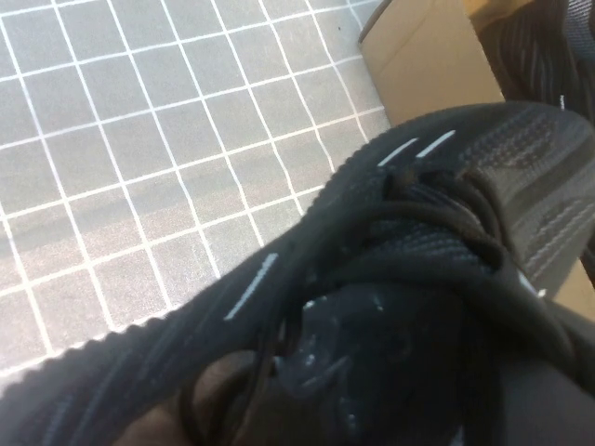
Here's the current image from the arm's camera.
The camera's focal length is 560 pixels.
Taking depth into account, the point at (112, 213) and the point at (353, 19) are 26.5 cm apart.
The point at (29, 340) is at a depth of 35.3 cm.
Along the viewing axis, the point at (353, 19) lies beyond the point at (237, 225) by 7.7 cm.
